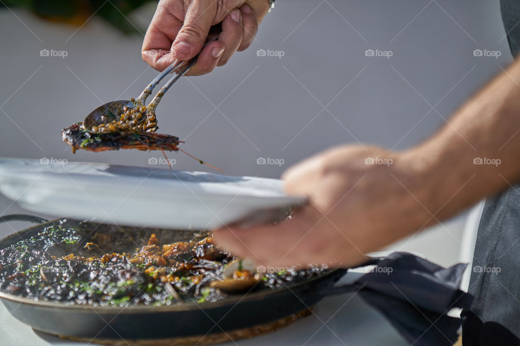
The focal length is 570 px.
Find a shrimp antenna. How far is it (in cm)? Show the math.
Location: (200, 160)
Edges: (177, 148), (222, 171)
Span in the image = sqrt((222 - 177)^2 + (171 - 148)^2) = 51 px
Real span ≈ 5.5 cm
Depth = focal length * real span / span in the image = 570 * 5.5 / 51 = 61.5 cm
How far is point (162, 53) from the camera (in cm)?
81.9
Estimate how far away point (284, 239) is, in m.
0.477
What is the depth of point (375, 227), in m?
0.473
